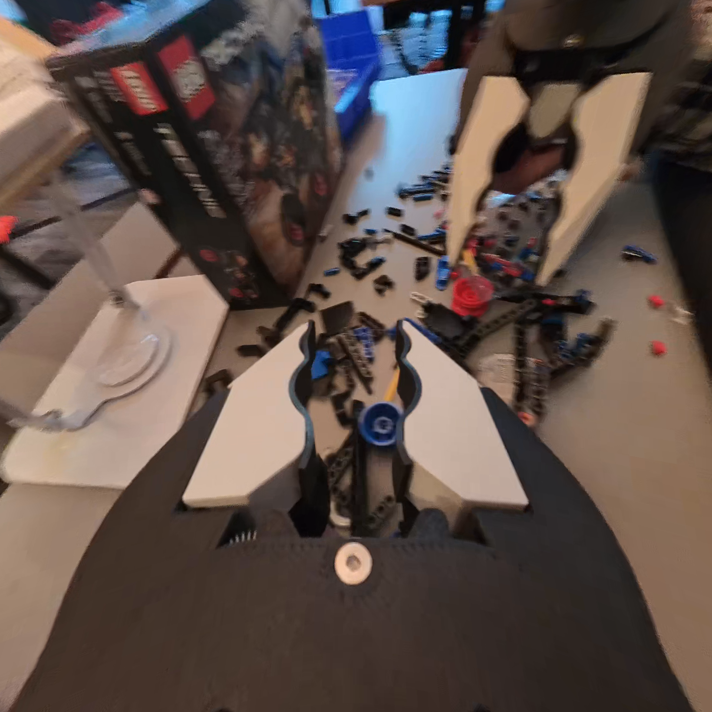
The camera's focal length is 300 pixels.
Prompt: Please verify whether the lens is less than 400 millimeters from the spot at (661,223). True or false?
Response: true

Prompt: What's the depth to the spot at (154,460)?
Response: approximately 71 millimeters

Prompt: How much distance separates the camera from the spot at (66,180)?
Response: approximately 2569 millimeters

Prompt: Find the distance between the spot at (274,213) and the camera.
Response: approximately 255 millimeters

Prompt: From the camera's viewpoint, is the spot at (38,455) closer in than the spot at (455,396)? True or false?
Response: false

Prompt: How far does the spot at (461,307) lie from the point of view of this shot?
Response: approximately 243 millimeters

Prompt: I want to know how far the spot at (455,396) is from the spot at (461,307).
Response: approximately 172 millimeters

